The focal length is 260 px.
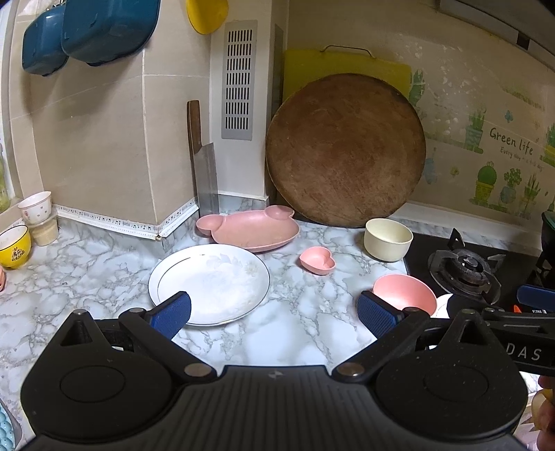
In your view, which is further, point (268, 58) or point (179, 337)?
point (268, 58)

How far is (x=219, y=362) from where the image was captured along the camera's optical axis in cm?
31.0

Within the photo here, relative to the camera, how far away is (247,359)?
0.316 metres

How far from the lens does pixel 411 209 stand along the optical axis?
2.277 feet

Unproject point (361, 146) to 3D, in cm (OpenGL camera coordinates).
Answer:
(19.3, 18.6, -53.2)

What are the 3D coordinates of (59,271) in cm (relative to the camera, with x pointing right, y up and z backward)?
(-47.2, -8.9, -42.1)

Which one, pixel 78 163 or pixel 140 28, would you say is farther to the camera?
pixel 78 163

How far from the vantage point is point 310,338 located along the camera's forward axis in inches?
13.94

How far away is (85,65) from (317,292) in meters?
0.633

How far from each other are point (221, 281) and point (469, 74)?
82.3 centimetres

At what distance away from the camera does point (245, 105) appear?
55.0 cm

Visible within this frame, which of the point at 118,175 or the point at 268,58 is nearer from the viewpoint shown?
the point at 118,175

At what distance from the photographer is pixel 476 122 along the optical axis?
0.523 meters

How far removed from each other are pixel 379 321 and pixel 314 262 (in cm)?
40.2

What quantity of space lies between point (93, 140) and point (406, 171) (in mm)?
687

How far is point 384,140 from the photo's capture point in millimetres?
515

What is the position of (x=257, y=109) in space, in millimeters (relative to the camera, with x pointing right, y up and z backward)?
(-40, 278, -549)

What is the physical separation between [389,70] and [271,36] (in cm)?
29.5

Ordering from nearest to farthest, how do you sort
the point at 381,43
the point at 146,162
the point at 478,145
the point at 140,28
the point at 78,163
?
the point at 140,28, the point at 146,162, the point at 78,163, the point at 381,43, the point at 478,145

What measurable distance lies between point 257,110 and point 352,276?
415mm

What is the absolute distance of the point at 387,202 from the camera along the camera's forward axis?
59.3 cm

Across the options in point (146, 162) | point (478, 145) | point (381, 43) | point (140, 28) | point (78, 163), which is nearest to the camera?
point (140, 28)

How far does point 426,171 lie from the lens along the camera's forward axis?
637 millimetres
